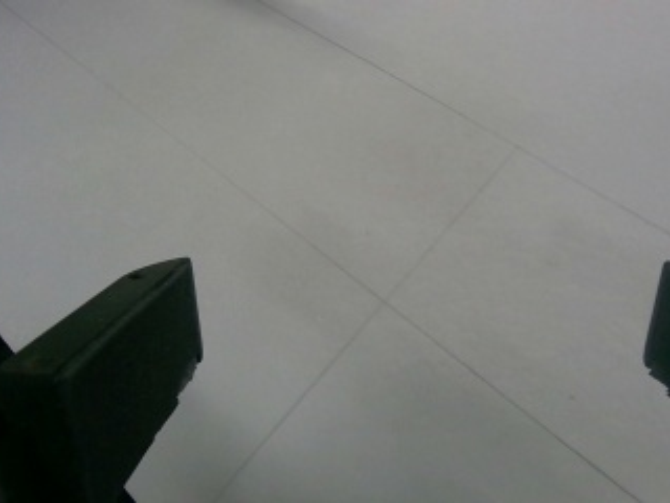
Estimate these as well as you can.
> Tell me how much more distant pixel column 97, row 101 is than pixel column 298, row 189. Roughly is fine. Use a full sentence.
Pixel column 97, row 101 sits deeper in the scene than pixel column 298, row 189, by 0.04 m.
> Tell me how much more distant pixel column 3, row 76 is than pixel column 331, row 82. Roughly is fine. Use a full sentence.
Pixel column 3, row 76 sits deeper in the scene than pixel column 331, row 82, by 0.04 m.
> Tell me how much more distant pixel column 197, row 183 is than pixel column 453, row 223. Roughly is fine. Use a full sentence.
Pixel column 197, row 183 sits deeper in the scene than pixel column 453, row 223, by 0.03 m.
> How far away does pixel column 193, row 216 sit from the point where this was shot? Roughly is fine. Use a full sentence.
In this image, the depth of pixel column 193, row 216 is roughly 0.21 m.
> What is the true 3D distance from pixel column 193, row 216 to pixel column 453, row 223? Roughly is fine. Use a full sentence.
Going straight from pixel column 193, row 216 to pixel column 453, row 223 covers 0.11 m.
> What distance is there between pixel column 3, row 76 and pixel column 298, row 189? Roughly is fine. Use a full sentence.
A string stretched from pixel column 3, row 76 to pixel column 298, row 189 would measure 0.19 m.
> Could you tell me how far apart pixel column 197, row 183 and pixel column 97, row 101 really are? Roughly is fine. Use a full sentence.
Pixel column 197, row 183 and pixel column 97, row 101 sit about 0.08 m from each other.
